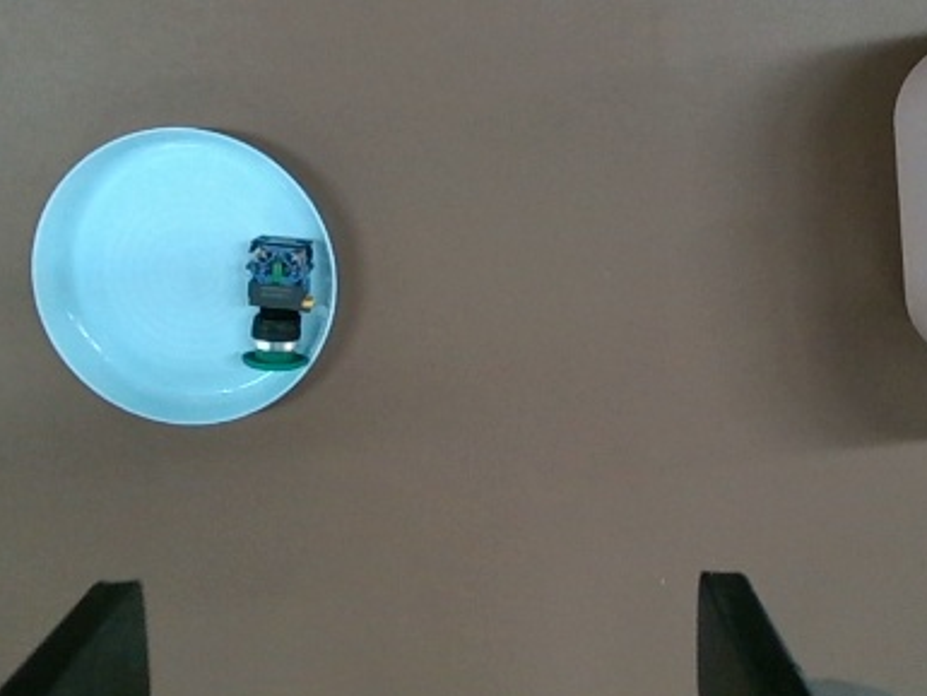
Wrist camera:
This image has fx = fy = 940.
**Is it false that the blue plate at (143, 278) sits right of the photo's centre?**
Yes.

**Hooking the blue plate at (143, 278) and towing it leftward across the picture would take it which way, toward the centre or away from the centre?**
Away from the centre.

